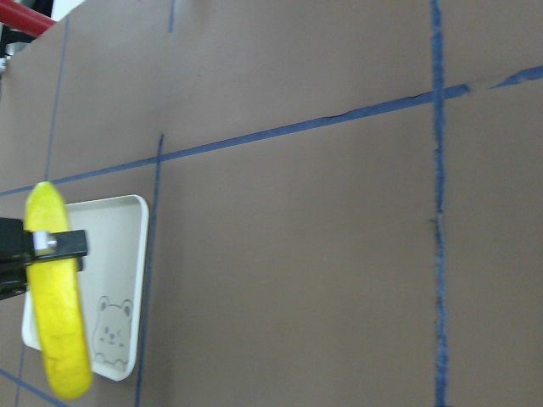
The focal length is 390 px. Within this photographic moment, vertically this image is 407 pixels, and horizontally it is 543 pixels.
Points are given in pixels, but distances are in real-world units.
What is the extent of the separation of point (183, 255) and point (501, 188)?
378mm

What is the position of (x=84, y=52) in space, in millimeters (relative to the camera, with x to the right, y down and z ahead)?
(-391, -312, 813)

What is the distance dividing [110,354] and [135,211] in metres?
0.22

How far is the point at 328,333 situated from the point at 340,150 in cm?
18.0

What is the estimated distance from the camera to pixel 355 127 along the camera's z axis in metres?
0.39

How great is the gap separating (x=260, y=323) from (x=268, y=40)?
0.34m

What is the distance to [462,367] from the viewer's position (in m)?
0.30

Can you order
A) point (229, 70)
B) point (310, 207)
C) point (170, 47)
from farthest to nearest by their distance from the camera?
point (170, 47)
point (229, 70)
point (310, 207)

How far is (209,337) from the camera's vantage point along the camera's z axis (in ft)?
1.55

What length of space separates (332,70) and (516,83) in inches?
6.87

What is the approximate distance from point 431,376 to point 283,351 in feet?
0.48

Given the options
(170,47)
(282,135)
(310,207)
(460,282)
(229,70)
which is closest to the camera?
(460,282)

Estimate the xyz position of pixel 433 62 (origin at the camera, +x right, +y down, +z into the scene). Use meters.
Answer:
(0.144, -0.125, 0.349)

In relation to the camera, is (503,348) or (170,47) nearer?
(503,348)

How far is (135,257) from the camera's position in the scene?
23.13 inches

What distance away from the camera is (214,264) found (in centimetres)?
48.5

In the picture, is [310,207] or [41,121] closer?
[310,207]

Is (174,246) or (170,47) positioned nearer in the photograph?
(174,246)

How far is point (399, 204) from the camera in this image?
0.35 m

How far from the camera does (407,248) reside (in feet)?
1.12

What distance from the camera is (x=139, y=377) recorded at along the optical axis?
54.4 cm

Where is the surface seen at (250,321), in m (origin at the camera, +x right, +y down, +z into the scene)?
(-0.024, 0.133, 0.437)

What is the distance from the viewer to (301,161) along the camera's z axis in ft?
1.39
